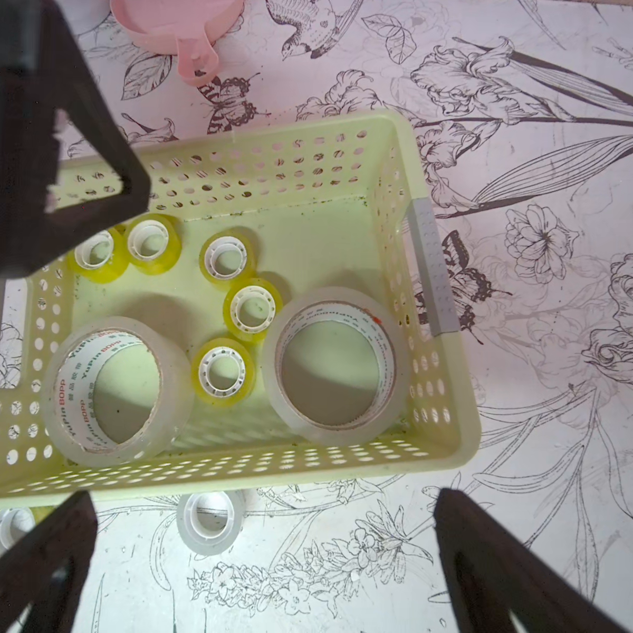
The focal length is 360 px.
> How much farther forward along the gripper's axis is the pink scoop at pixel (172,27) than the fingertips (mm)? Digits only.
394
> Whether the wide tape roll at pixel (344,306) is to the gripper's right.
Yes.
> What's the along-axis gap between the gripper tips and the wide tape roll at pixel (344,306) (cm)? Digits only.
16.5
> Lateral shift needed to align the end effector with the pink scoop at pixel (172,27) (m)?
left 0.102
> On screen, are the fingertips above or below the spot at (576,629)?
Above.
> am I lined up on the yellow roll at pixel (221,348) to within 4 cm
No.
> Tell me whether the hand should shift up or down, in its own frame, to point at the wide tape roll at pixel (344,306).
down
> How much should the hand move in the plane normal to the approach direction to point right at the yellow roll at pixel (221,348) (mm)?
left 37, down 60
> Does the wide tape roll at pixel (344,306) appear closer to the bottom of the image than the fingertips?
No.
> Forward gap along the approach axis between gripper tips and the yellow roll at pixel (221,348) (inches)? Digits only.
6.8
